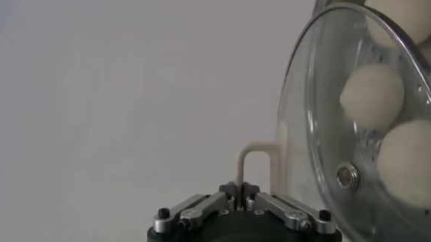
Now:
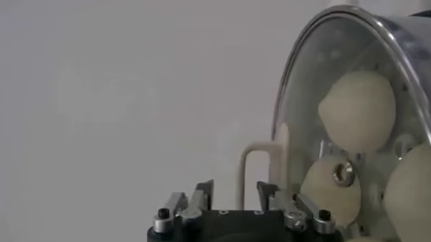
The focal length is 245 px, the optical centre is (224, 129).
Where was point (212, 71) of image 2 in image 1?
[236, 16]
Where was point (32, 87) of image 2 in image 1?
[63, 46]
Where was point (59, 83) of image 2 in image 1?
[87, 40]
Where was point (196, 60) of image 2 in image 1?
[220, 6]
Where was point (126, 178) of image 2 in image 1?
[162, 128]
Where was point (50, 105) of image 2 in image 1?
[82, 63]
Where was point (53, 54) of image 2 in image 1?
[79, 11]
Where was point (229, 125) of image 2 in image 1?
[258, 70]
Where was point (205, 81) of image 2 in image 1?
[230, 27]
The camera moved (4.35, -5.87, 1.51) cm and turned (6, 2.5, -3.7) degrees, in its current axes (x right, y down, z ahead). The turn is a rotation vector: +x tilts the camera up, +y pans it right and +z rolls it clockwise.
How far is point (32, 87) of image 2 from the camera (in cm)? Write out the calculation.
Same point in image 1: (63, 46)
Lens distortion: small
Without the rotation = (63, 46) rotated by (-6, -2.5, 3.7) degrees = (58, 61)
Shift in x = 58 - 32 = 26 px
Pixels from centre = 58 - 224 = -166 px
Depth = (focal length × move right - pixels from centre × move ahead) / shift = (245 × 4.35 - (-166) × 1.51) / 26 = (1065.75 - (-250.66)) / 26 = 1316.41 / 26 = 50.6 cm
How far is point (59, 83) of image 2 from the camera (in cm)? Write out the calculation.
Same point in image 1: (87, 40)
Lens distortion: small
Without the rotation = (87, 40) rotated by (-6, -2.5, 3.7) degrees = (83, 57)
Shift in y = 57 - 83 = -26 px
Pixels from centre = 57 - 129 = -72 px
Depth = (focal length × move down - pixels from centre × move ahead) / shift = (245 × (-5.87) - (-72) × 1.51) / (-26) = (-1438.15 - (-108.72)) / (-26) = -1329.43 / (-26) = 51.1 cm
